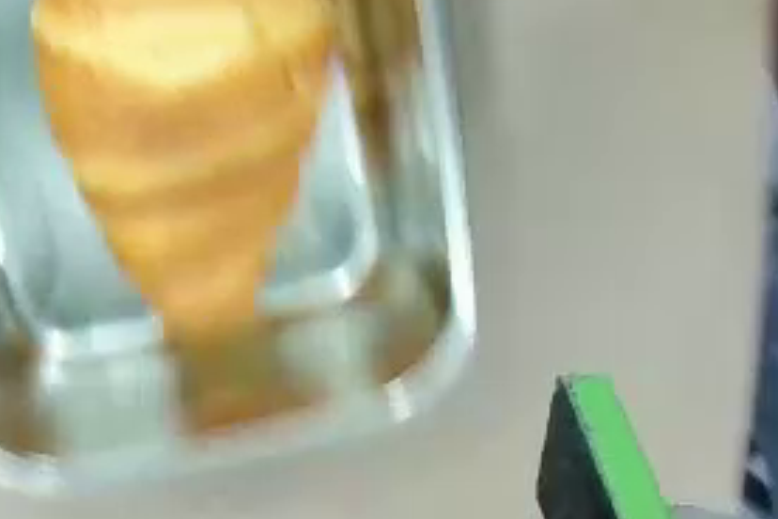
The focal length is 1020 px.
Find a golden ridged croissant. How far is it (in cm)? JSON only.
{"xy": [181, 12], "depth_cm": 20.7}
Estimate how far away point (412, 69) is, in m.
0.227
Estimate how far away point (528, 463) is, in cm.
32.4
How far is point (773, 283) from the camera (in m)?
1.291
